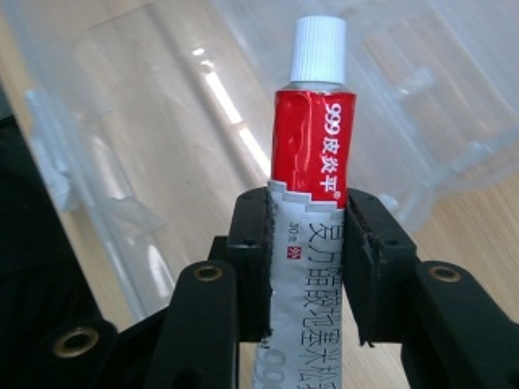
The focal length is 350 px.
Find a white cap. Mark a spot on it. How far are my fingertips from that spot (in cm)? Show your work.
Where the fingertips would meet: pixel (301, 214), depth ≈ 11.2 cm
White cap: pixel (318, 51), depth ≈ 9.4 cm
Ahead = object depth - fingertip depth = 9.4 - 11.2 = -1.8 cm
Right of the fingertips ≈ 0.3 cm
Down from the fingertips ≈ -4.5 cm
Straight-line distance = sqrt(ahead^2 + right^2 + down^2) = sqrt((-1.8)^2 + 0.3^2 + (-4.5)^2) = 4.9 cm
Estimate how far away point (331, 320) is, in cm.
10.1
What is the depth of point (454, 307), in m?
0.063
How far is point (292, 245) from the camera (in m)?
0.097
